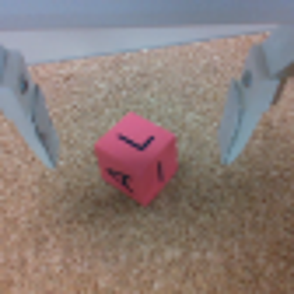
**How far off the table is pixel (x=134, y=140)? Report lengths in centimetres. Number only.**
3.7

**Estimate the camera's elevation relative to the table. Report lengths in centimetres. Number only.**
19.6

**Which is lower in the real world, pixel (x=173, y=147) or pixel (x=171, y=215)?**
pixel (x=171, y=215)

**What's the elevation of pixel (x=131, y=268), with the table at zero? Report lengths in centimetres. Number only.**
0.0

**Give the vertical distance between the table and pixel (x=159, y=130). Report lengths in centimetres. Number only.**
3.7

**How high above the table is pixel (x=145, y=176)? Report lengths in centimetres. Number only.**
2.9

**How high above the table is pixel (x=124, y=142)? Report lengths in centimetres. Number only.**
3.6

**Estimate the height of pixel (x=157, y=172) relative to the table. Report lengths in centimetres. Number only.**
2.1

